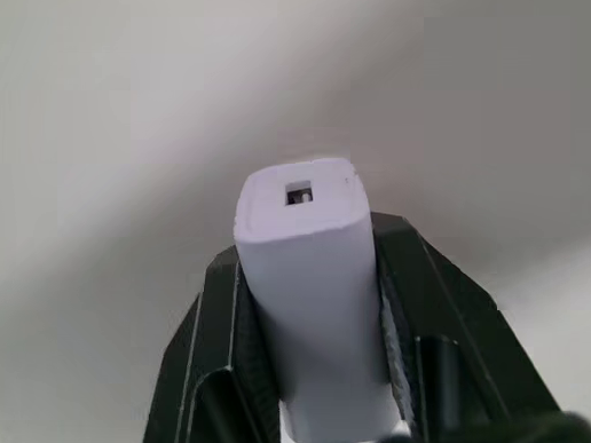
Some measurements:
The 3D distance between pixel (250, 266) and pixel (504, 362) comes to 38 mm.
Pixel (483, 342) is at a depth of 63 mm.
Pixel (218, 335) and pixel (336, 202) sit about 28 mm from each other.
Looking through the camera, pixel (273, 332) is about 75 mm away.
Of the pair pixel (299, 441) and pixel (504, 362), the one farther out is pixel (299, 441).
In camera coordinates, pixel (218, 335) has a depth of 64 mm.
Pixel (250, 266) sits 71 mm from the camera.
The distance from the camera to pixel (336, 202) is 74 mm.
